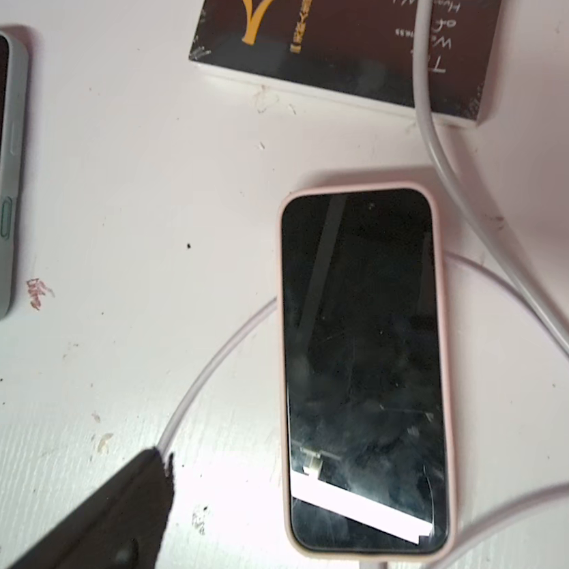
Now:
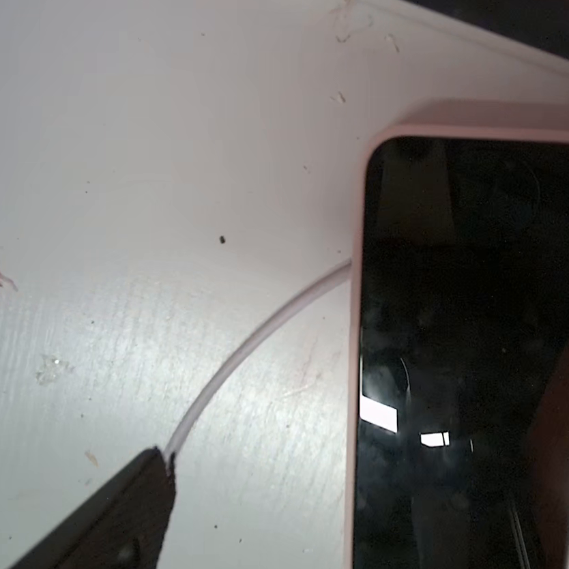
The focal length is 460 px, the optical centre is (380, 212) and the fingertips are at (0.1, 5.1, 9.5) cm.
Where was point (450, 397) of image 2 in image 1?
[348, 372]
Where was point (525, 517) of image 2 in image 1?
[412, 460]
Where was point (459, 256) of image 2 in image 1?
[345, 267]
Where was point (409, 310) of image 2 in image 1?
[315, 310]
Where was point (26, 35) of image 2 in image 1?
[73, 132]
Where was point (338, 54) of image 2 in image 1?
[259, 121]
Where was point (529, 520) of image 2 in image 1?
[416, 463]
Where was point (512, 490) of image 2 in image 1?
[400, 440]
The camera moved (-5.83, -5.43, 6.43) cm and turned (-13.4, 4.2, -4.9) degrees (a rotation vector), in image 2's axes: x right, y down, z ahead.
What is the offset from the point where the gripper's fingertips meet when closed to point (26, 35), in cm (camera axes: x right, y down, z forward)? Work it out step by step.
In image 1: (73, 132)
Lens distortion: small
Corrected for the turn = (73, 132) rotated by (13.4, -4.2, 4.9) degrees = (7, -26)
Shift in y = -26 − 35 = -61 px
Pixels from centre = -26 − 212 = -238 px
Depth = (focal length × move down − pixels from centre × move ahead) / shift = (460 × (-5.43) − (-238) × 6.43) / (-61) = (-2497.8 − (-1530.34)) / (-61) = -967.46 / (-61) = 15.9 cm
Right of the camera ≈ -12.3 cm
Down from the camera ≈ -5.7 cm
From the fingertips = (right, down, depth) − fingertips = (-12.3, -5.7, 15.9) − (0.1, 5.1, 9.5) = (-12.4, -10.8, 6.4) cm
Between the fingers? no
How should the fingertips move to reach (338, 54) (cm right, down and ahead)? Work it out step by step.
In image 1: (259, 121)
Lens distortion: small
Corrected for the turn = (259, 121) rotated by (13.4, -4.2, 4.9) degrees = (224, -15)
Shift in x = 224 − 338 = -114 px
Pixels from centre = 224 − 380 = -156 px
Depth = (focal length × move right − pixels from centre × move ahead) / shift = (460 × (-5.83) − (-156) × 6.43) / (-114) = (-2681.8 − (-1003.08)) / (-114) = -1678.72 / (-114) = 14.7 cm
Right of the camera ≈ -1.3 cm
Down from the camera ≈ -4.7 cm
From the fingertips = (right, down, depth) − fingertips = (-1.3, -4.7, 14.7) − (0.1, 5.1, 9.5) = (-1.4, -9.8, 5.2) cm
Between the fingers? no
